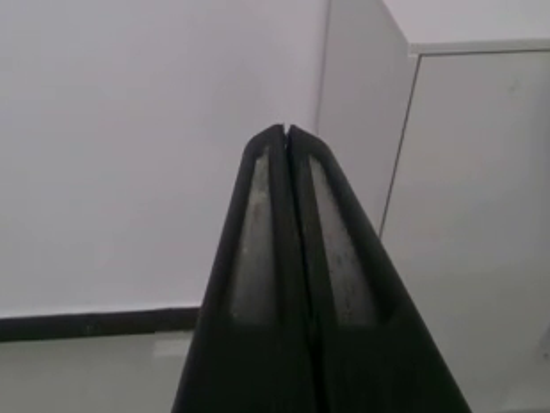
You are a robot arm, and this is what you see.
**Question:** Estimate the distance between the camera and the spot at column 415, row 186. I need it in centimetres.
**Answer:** 49.8 centimeters

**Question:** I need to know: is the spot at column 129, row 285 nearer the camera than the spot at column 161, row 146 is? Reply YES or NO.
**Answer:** NO

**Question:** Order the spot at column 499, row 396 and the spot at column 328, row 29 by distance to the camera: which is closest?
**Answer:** the spot at column 328, row 29

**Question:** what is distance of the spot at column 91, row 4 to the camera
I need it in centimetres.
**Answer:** 62.5 centimeters

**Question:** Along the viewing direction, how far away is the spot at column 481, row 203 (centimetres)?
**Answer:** 53.1 centimeters

